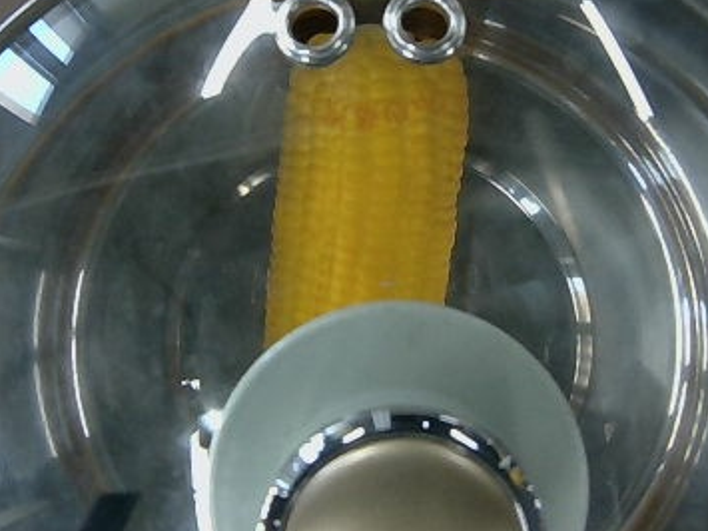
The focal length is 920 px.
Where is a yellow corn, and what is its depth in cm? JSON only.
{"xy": [375, 120], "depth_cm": 23.4}
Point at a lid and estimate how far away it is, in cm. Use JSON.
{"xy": [361, 84], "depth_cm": 23.5}
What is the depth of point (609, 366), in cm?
27.2
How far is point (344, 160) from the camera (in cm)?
23.6
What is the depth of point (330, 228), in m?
0.237
